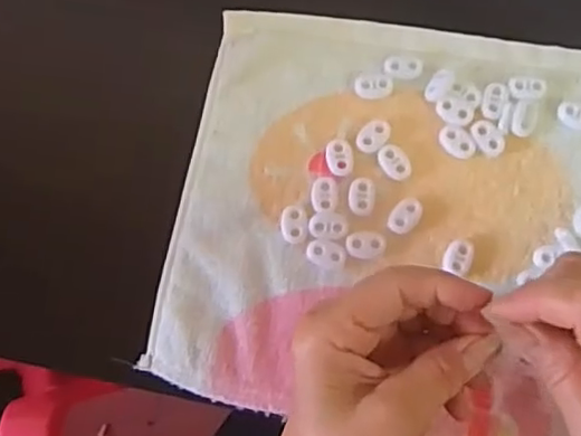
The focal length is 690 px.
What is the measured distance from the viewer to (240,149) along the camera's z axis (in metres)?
0.404

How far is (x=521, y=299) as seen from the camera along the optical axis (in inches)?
10.98

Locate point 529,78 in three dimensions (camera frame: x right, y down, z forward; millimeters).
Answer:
(139, -81, 402)

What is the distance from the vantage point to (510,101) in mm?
398

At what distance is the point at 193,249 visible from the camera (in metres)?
0.390

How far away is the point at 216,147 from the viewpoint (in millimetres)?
405

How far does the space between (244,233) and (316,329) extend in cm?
11.6

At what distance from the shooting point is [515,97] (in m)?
0.398

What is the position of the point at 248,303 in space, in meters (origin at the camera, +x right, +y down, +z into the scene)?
(-0.023, 0.048, 0.381)

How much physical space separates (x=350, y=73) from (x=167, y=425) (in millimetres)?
919

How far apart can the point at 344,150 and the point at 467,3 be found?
7.30 inches

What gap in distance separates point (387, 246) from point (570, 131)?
127mm

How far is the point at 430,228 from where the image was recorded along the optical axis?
0.389 meters

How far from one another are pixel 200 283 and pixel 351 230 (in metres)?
0.090

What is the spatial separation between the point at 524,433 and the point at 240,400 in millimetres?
152

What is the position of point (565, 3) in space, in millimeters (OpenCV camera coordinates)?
(195, -152, 489)

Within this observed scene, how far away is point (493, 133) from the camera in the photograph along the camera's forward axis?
395mm

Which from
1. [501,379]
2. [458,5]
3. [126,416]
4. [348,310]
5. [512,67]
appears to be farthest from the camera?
[126,416]

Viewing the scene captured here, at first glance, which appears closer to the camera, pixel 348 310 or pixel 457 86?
pixel 348 310

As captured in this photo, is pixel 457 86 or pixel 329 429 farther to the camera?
pixel 457 86

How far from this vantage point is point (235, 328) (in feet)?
1.241

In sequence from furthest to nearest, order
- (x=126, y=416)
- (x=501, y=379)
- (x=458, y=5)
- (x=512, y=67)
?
(x=126, y=416)
(x=458, y=5)
(x=512, y=67)
(x=501, y=379)

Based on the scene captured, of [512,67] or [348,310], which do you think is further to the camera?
[512,67]
